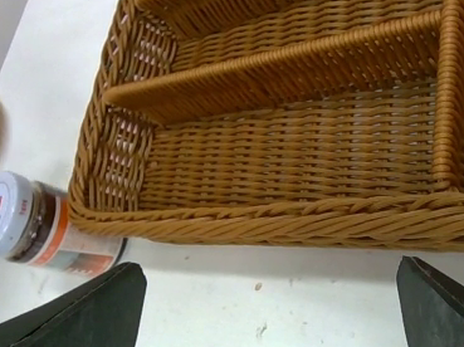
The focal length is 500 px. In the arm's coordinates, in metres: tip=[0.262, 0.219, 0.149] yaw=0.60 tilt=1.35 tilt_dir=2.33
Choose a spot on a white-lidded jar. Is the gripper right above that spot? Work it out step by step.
White-lidded jar: pixel (20, 226)
Spot straight below the gripper: (422, 331)
Gap right in the image ~ -0.236 m
Gap up in the image ~ 0.082 m
Image right, in the arm's axes = (cos(yaw), sin(yaw)) = (cos(0.60), sin(0.60)) = (0.825, 0.565)
Image up, in the arm's axes = (-sin(yaw), cos(yaw)) = (-0.565, 0.825)
Move = gap right * image right + gap up * image up = -0.236 * (0.825, 0.565) + 0.082 * (-0.565, 0.825) = (-0.241, -0.066) m
Target = tip + move = (0.262, 0.219) + (-0.241, -0.066) = (0.021, 0.153) m
Distance to move = sqrt((-0.241)**2 + (-0.066)**2) = 0.250 m
Lined up (within 0.02 m)? 0.250 >= 0.02, so no
